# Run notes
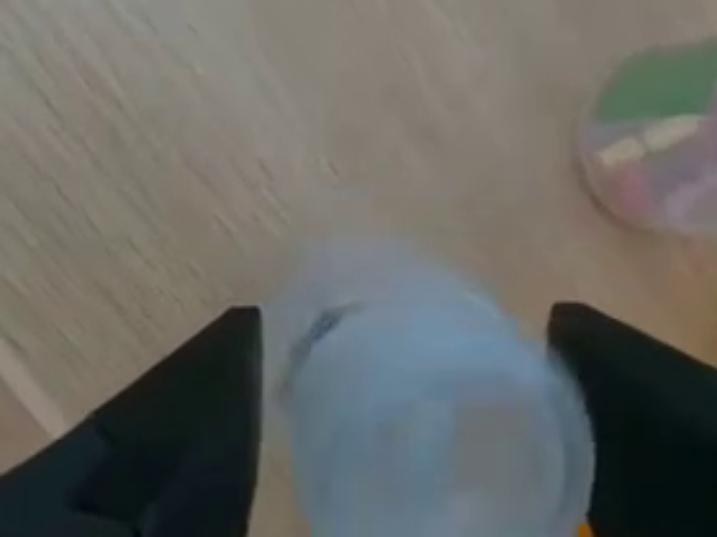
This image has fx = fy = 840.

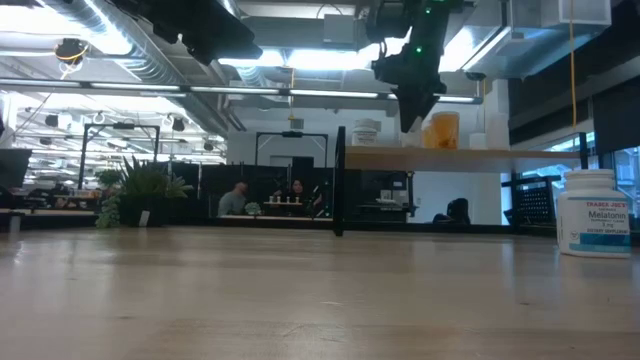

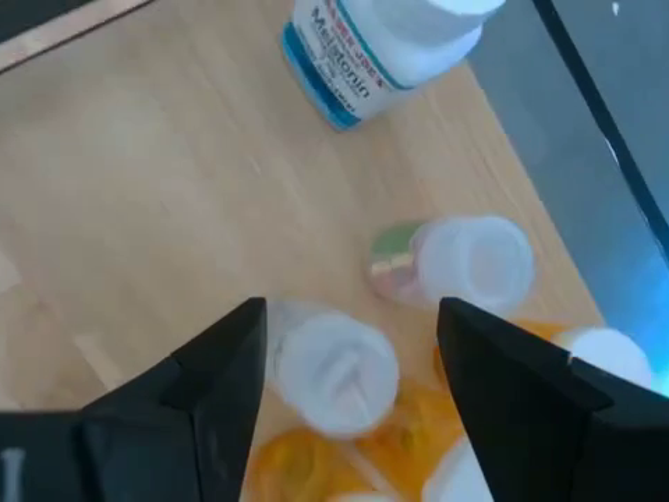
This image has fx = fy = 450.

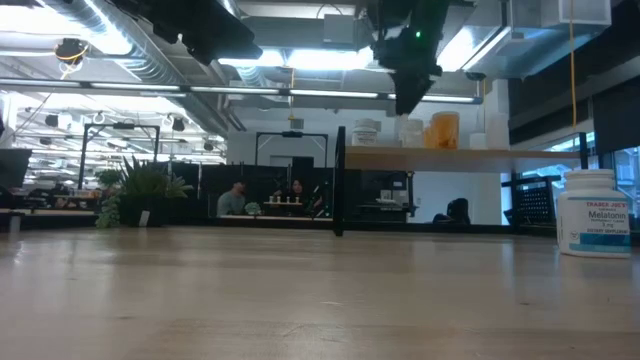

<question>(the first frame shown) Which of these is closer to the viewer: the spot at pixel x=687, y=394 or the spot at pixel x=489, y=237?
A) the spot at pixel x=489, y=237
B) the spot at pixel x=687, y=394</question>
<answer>B)</answer>
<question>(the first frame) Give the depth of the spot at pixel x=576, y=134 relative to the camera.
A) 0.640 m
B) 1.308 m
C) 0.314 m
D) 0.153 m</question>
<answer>D)</answer>
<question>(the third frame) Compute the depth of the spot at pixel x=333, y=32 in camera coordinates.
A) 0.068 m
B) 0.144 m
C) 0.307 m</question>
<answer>B)</answer>
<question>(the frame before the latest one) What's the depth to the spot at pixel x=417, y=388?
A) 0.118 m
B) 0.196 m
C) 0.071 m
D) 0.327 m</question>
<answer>B)</answer>
